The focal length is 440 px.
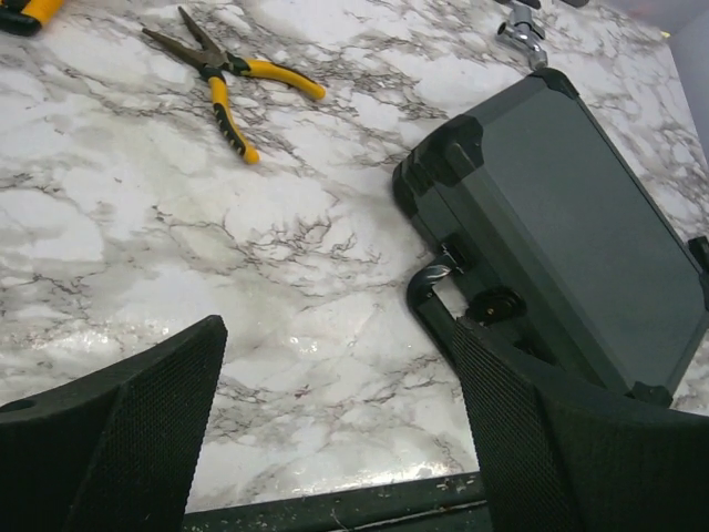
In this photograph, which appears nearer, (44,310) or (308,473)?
(44,310)

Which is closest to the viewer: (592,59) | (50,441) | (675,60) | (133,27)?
(50,441)

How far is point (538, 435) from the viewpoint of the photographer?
84 mm

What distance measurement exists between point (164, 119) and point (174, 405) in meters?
0.320

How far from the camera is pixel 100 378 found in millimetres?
93

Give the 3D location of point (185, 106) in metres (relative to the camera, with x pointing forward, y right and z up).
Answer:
(0.371, -0.149, 0.141)

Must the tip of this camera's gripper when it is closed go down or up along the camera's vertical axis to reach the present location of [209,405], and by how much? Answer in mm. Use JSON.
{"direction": "down", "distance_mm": 22}

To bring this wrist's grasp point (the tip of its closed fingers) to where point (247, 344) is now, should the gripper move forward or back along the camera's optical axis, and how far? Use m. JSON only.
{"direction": "forward", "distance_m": 0.189}

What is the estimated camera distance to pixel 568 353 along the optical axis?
371 mm

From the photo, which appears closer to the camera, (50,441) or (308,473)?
(50,441)

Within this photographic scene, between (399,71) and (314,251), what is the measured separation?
25.1 cm

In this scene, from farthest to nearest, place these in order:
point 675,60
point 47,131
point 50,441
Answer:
point 675,60 > point 47,131 > point 50,441

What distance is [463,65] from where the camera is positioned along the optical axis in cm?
54.4

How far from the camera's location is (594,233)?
0.396m

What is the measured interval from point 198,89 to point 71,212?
0.152 m

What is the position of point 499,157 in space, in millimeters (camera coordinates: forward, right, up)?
(370, 120, 97)

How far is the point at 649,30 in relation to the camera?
0.803m

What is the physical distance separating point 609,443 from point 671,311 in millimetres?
443

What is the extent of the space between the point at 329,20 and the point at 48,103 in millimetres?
289

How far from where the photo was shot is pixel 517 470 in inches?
3.73

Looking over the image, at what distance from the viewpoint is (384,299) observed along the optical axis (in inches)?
15.76

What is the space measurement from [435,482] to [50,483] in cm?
36.1

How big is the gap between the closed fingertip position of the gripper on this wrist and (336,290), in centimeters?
23.4

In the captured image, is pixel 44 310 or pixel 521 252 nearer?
pixel 44 310

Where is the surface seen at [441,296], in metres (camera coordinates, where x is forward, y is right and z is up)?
(0.428, 0.082, -0.025)

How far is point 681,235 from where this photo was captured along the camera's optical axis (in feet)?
2.129

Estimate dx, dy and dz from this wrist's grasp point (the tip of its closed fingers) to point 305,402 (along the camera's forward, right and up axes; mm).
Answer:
(195, -35, -85)
